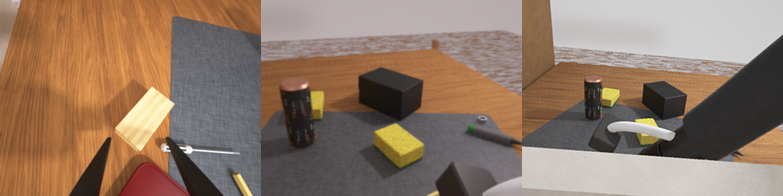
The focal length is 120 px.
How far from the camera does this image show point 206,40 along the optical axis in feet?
0.901

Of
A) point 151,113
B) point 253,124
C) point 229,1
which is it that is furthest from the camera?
point 229,1

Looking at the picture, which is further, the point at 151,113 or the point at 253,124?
the point at 253,124

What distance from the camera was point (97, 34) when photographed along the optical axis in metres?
0.243

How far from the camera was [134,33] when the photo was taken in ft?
0.843

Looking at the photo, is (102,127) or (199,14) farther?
(199,14)

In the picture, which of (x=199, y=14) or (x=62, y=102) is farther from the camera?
(x=199, y=14)

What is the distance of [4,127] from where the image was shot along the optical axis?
0.519 feet

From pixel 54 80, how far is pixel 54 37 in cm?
9.2

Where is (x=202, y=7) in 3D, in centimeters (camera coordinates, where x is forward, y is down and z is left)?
(32.8, -24.0, -19.3)

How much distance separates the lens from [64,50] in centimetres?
21.8

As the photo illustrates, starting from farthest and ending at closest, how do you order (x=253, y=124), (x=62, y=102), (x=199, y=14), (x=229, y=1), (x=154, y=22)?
(x=229, y=1) > (x=199, y=14) > (x=154, y=22) > (x=253, y=124) > (x=62, y=102)

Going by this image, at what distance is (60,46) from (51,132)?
151 mm

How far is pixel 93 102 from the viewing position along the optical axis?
187mm

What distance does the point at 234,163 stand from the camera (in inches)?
6.88

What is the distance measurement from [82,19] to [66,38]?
0.062 metres

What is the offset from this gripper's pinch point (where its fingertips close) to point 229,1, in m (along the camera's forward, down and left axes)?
(0.207, -0.329, -0.279)

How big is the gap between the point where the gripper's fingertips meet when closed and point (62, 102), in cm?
12.2

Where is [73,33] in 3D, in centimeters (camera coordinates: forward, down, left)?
(23.7, -12.4, 10.9)

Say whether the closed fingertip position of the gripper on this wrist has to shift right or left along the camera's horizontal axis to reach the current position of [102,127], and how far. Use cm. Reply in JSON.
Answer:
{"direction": "left", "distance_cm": 5.0}

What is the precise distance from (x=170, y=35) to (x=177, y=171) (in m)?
0.256

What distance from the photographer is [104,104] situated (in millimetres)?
187

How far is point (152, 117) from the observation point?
0.156m

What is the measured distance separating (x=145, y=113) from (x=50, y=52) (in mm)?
194

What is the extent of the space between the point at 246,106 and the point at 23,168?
13.54 inches

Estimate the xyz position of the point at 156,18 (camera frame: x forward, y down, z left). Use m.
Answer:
(0.286, -0.184, -0.061)
